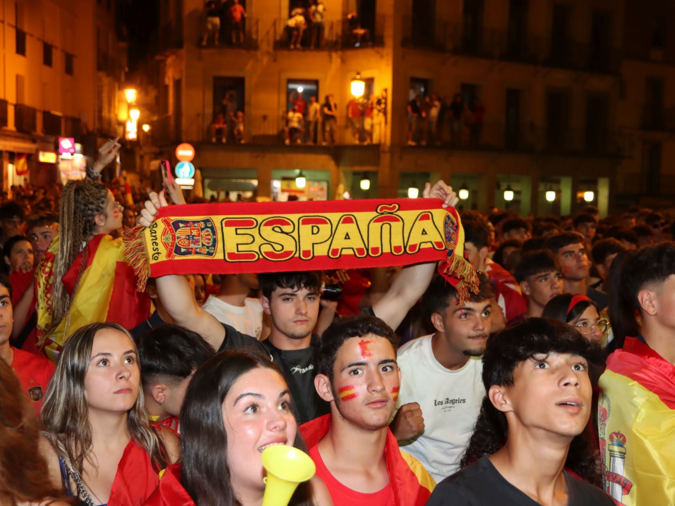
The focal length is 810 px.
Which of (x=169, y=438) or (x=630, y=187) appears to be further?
(x=630, y=187)

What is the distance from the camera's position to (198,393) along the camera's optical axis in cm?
281

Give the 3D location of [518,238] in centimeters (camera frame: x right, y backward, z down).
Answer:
(225, -1004, -18)

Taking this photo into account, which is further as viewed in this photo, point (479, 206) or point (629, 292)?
point (479, 206)

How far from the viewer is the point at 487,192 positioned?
26.8m

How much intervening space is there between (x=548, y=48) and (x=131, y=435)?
1083 inches

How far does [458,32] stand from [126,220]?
19.0 m

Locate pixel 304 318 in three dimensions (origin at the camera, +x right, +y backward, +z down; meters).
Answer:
(-0.19, -4.61, 0.37)

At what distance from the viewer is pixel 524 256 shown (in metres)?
6.54

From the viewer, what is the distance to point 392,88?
78.2ft

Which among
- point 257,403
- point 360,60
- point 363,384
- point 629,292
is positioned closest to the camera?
point 257,403

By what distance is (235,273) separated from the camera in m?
4.94

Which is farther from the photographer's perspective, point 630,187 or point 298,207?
point 630,187

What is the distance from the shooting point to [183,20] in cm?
2465

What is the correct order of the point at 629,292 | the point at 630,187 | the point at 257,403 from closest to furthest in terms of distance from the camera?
the point at 257,403, the point at 629,292, the point at 630,187

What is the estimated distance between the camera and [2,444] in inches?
90.0

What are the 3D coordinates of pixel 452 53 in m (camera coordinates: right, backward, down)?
(3.67, -25.69, -6.35)

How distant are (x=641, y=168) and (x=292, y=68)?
17.2 meters

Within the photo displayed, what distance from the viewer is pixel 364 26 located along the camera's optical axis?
24825mm

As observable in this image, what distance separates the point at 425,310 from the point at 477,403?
26.7 inches

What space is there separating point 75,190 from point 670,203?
33.0m

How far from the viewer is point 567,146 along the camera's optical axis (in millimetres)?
29602

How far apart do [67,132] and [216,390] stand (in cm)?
3423
